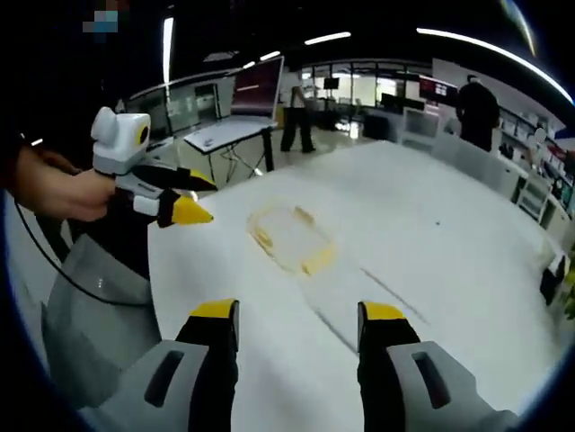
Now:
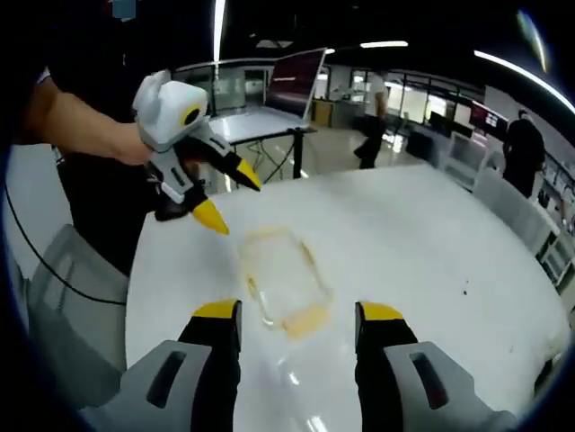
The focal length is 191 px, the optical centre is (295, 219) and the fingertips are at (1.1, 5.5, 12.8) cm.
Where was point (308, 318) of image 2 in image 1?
[320, 258]
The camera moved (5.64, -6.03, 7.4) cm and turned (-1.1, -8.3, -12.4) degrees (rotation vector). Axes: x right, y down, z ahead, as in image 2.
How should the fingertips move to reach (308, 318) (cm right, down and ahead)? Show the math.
Match in image 1: (320, 258)
Lens distortion: too large to triangulate
Depth by eye ≈ 23.5 cm
Right of the camera ≈ 1.8 cm
Down from the camera ≈ 13.5 cm
Offset = (right, down, depth) - fingertips = (1.8, 13.5, 23.5) - (1.1, 5.5, 12.8) = (0.7, 8.0, 10.7) cm
Between the fingers? no
